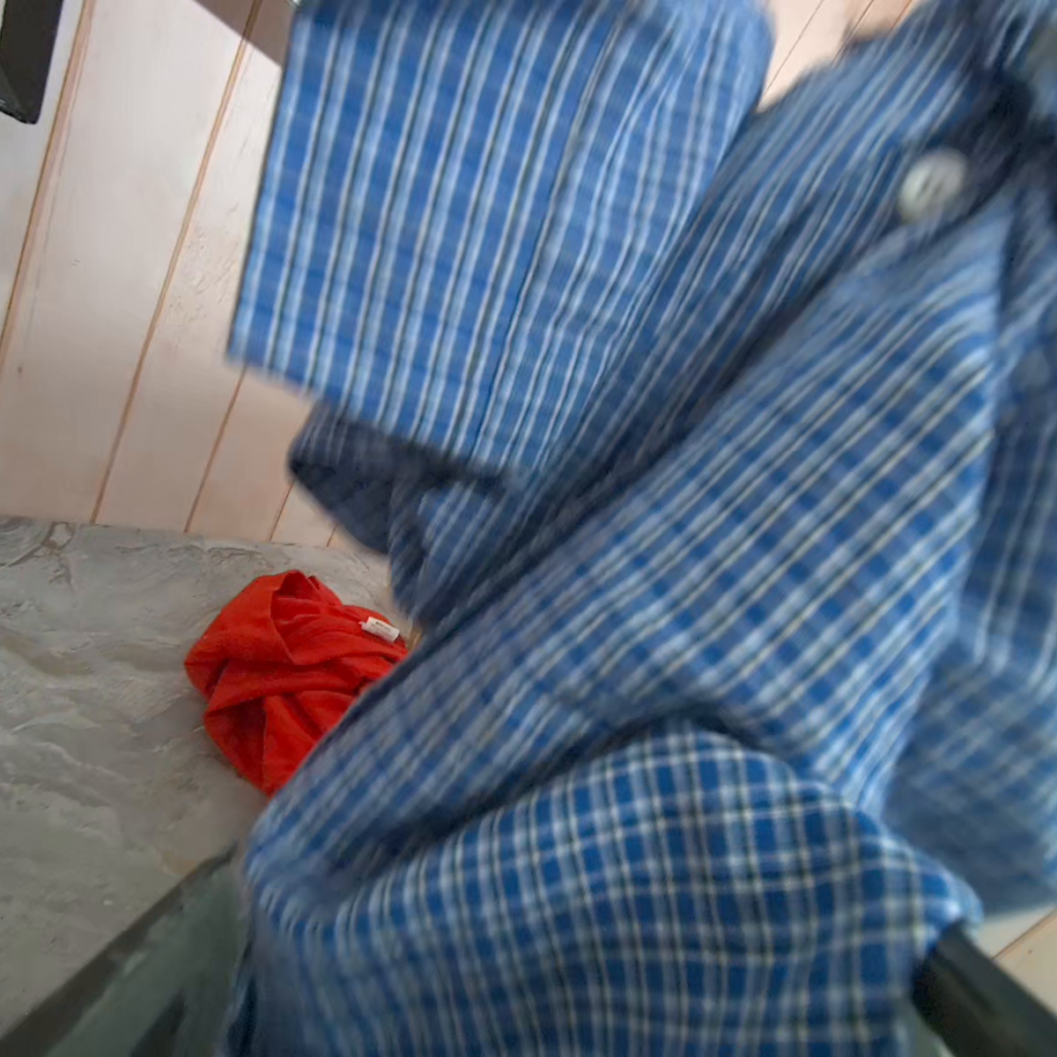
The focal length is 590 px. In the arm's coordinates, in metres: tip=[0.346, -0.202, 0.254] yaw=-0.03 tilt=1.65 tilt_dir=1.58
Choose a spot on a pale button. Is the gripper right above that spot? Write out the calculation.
Pale button: at (930, 183)
Going straight down, the gripper lands: below the image
Gap right in the image ≈ 0.020 m
Gap up in the image ≈ 0.067 m
Image right, in the arm's axes = (cos(yaw), sin(yaw)) = (cos(-0.03), sin(-0.03)) = (1.000, -0.030)
Image up, in the arm's axes = (-sin(yaw), cos(yaw)) = (0.030, 1.000)
Move = gap right × image right + gap up × image up = 0.020 × (1.000, -0.030) + 0.067 × (0.030, 1.000) = (0.022, 0.066) m
Target = tip + move = (0.346, -0.202) + (0.022, 0.066) = (0.368, -0.136) m
Length of the move = √(0.022² + 0.066²) = 0.070 m
Lined up (within 0.02 m)? 0.070 ≥ 0.02, so no
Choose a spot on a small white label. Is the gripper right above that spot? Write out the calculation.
Small white label: at (378, 628)
Going straight down, the gripper lands: below the image
Gap right in the image ≈ -0.027 m
Gap up in the image ≈ 0.317 m
Image right, in the arm's axes = (cos(yaw), sin(yaw)) = (cos(-0.03), sin(-0.03)) = (1.000, -0.030)
Image up, in the arm's axes = (-sin(yaw), cos(yaw)) = (0.030, 1.000)
Move = gap right × image right + gap up × image up = -0.027 × (1.000, -0.030) + 0.317 × (0.030, 1.000) = (-0.017, 0.318) m
Target = tip + move = (0.346, -0.202) + (-0.017, 0.318) = (0.329, 0.116) m
Length of the move = √((-0.017)² + 0.318²) = 0.318 m
Lined up (within 0.02 m)? 0.318 ≥ 0.02, so no
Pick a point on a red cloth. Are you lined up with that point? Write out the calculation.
Red cloth: at (281, 676)
Going straight down, the gripper lands: below the image
Gap right in the image ≈ -0.068 m
Gap up in the image ≈ 0.253 m
Image right, in the arm's axes = (cos(yaw), sin(yaw)) = (cos(-0.03), sin(-0.03)) = (1.000, -0.030)
Image up, in the arm's axes = (-sin(yaw), cos(yaw)) = (0.030, 1.000)
Move = gap right × image right + gap up × image up = -0.068 × (1.000, -0.030) + 0.253 × (0.030, 1.000) = (-0.060, 0.255) m
Target = tip + move = (0.346, -0.202) + (-0.060, 0.255) = (0.286, 0.053) m
Length of the move = √((-0.060)² + 0.255²) = 0.262 m
Lined up (within 0.02 m)? 0.262 ≥ 0.02, so no
